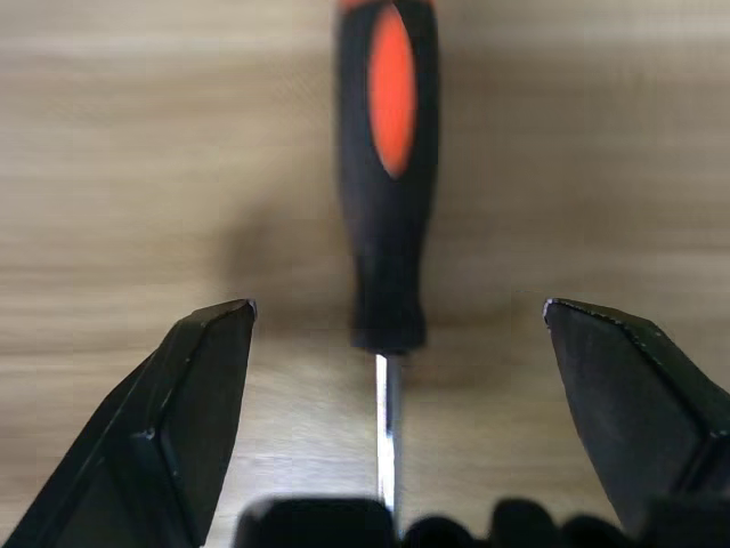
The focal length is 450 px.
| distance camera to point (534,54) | 12 cm |
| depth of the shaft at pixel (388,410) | 12 cm |
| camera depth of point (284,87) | 12 cm |
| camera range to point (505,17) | 12 cm |
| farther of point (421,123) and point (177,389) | Point (421,123) |
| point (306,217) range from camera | 12 cm |
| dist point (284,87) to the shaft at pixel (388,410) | 9 cm |
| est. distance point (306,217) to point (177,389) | 7 cm |
